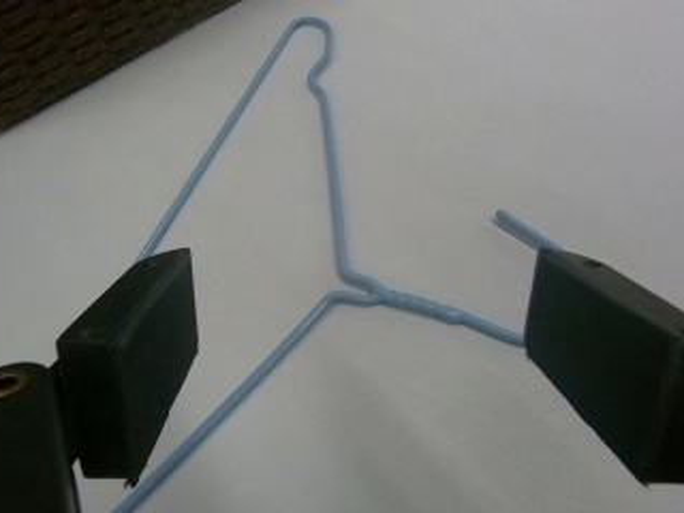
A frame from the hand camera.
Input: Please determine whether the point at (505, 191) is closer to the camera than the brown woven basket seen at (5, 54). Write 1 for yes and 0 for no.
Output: 1
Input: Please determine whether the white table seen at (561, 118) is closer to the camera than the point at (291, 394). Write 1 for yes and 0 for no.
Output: 0
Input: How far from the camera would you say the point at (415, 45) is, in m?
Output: approximately 0.295 meters
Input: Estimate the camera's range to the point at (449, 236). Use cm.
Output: approximately 21.5 centimeters
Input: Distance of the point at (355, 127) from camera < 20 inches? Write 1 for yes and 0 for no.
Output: 1
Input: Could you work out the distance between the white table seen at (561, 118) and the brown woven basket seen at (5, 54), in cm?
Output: approximately 32.9 centimeters
